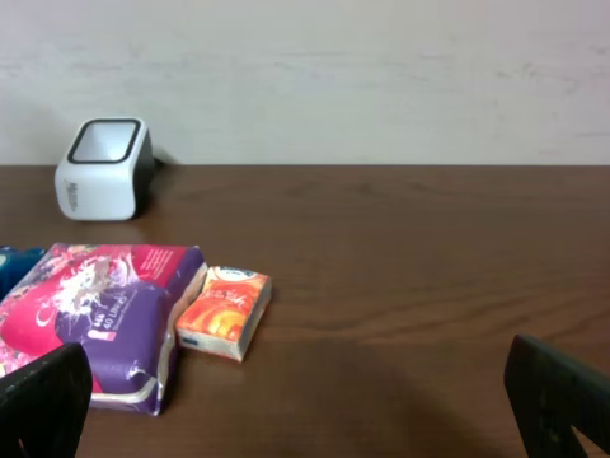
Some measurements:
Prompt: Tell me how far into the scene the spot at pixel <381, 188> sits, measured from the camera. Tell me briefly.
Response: In camera coordinates, the spot at pixel <381, 188> has a depth of 53 cm.

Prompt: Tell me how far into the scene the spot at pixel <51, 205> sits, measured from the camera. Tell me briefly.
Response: In camera coordinates, the spot at pixel <51, 205> has a depth of 49 cm.

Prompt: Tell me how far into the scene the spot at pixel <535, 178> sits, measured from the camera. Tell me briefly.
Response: In camera coordinates, the spot at pixel <535, 178> has a depth of 57 cm.

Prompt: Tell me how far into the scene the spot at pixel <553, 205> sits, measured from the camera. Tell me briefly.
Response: In camera coordinates, the spot at pixel <553, 205> has a depth of 50 cm.

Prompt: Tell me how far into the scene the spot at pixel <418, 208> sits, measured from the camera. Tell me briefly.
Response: In camera coordinates, the spot at pixel <418, 208> has a depth of 49 cm.

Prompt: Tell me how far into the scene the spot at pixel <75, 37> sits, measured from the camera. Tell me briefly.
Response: In camera coordinates, the spot at pixel <75, 37> has a depth of 51 cm.

